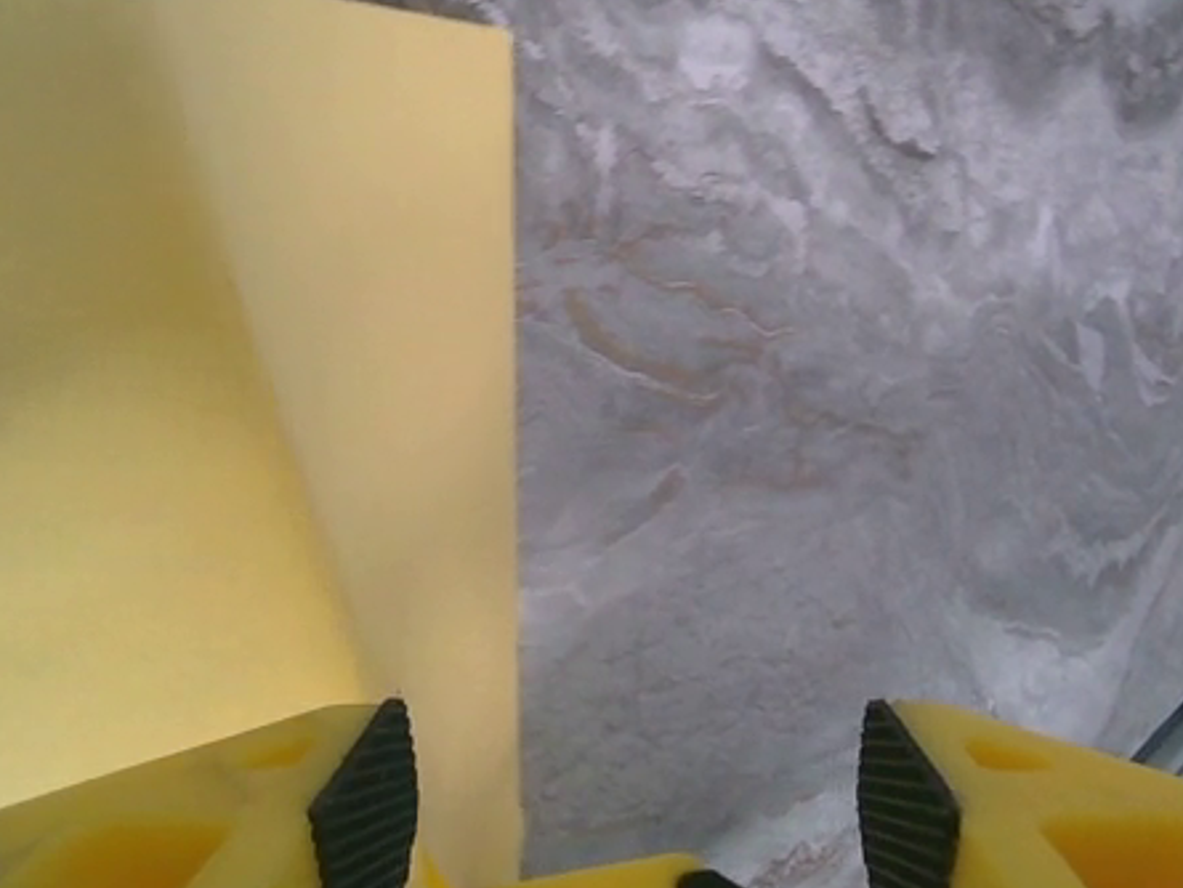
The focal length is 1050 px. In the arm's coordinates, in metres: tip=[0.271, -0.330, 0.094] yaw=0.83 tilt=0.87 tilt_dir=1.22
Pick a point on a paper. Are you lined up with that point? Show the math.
Paper: pixel (158, 259)
Spot straight below the gripper: (218, 560)
Error right in the image ≈ -0.006 m
Error up in the image ≈ 0.042 m
Image right, in the arm's axes = (cos(yaw), sin(yaw)) = (cos(0.83), sin(0.83)) = (0.675, 0.738)
Image up, in the arm's axes = (-sin(yaw), cos(yaw)) = (-0.738, 0.675)
Move = error right * image right + error up * image up = -0.006 * (0.675, 0.738) + 0.042 * (-0.738, 0.675) = (-0.035, 0.024) m
Goal = tip + move = (0.271, -0.330) + (-0.035, 0.024) = (0.236, -0.306) m
Distance to move = sqrt((-0.035)^2 + 0.024^2) = 0.042 m
Lined up (within 0.02 m)? 0.042 >= 0.02, so no
